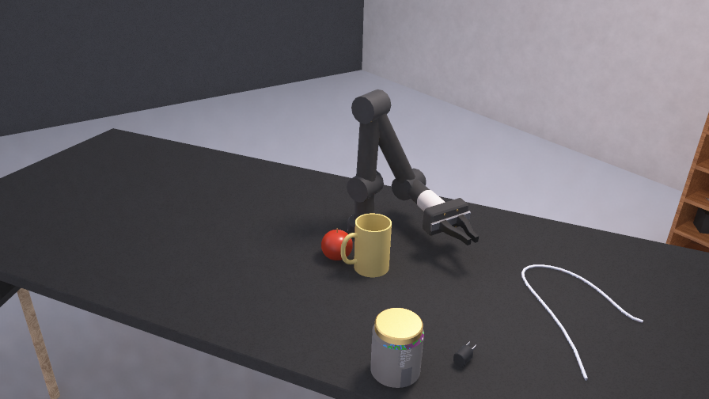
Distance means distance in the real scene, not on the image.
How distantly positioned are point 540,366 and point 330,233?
50.8cm

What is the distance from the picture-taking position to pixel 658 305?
1175mm

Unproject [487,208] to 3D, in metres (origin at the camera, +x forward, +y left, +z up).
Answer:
(1.520, -0.349, -0.024)

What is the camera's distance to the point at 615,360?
1032 millimetres

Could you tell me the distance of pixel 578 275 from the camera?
1.250m

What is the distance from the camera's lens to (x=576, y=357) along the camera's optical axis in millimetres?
1032

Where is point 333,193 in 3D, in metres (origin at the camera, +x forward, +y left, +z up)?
(1.576, 0.057, 0.016)

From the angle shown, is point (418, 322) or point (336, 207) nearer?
point (418, 322)

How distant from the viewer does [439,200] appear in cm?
130.3

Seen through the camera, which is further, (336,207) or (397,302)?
(336,207)

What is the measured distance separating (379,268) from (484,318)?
9.53 inches

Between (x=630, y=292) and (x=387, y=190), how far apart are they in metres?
0.662

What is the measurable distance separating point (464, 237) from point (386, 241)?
6.49 inches

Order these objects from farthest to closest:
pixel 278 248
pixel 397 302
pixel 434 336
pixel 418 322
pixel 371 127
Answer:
pixel 278 248 > pixel 371 127 > pixel 397 302 > pixel 434 336 > pixel 418 322

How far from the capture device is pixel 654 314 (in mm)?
1148

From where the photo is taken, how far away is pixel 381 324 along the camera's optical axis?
93.9 cm

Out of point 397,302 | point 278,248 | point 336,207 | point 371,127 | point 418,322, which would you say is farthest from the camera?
point 336,207

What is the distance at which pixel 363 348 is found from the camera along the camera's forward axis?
3.426ft

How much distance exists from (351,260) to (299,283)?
12.2 cm

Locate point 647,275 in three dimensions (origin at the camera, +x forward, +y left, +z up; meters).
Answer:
(1.266, -0.643, -0.168)

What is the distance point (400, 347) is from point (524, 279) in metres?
0.435

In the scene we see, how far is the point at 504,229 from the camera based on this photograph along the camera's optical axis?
142.9 centimetres
